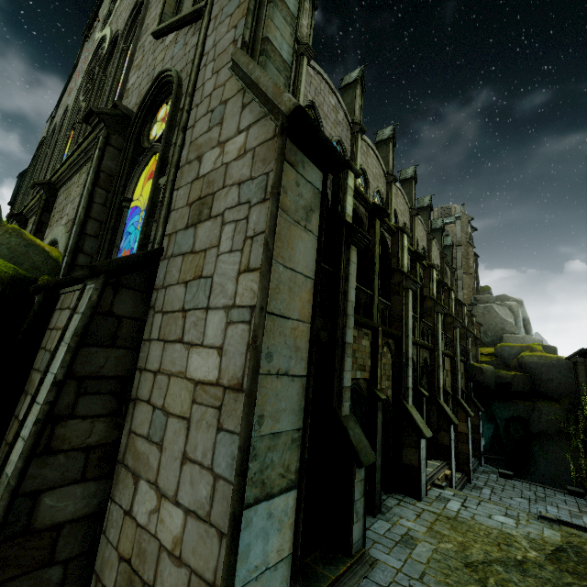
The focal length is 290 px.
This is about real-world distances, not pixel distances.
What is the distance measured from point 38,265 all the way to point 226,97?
6056mm

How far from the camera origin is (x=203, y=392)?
129 inches

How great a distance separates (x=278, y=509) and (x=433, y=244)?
121ft

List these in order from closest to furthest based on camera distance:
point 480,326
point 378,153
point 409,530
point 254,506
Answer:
point 254,506, point 409,530, point 378,153, point 480,326

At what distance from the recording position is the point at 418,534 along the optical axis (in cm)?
931

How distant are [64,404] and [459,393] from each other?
24845 mm

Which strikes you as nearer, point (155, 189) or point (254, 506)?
point (254, 506)

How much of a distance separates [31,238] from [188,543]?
7887 mm

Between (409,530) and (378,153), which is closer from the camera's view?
(409,530)

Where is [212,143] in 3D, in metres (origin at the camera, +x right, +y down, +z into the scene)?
(-1.27, -2.34, 4.57)

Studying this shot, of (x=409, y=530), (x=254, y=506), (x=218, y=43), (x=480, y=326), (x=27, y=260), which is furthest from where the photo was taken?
(x=480, y=326)

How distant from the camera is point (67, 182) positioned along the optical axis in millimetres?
10367

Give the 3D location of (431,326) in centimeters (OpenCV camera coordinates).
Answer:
(881, 214, 1873)

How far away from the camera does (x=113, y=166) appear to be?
286 inches

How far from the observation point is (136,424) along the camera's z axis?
397 centimetres

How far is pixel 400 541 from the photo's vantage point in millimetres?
8805

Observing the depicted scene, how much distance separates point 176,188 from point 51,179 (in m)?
9.60

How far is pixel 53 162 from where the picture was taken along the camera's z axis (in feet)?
48.6

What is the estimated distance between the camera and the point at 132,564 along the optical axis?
10.8ft

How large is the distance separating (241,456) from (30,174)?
27.5 metres

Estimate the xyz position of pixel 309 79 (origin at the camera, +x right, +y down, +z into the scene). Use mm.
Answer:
(843, -11253, 15422)

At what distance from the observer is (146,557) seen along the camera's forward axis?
3193 mm

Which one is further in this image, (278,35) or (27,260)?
(27,260)
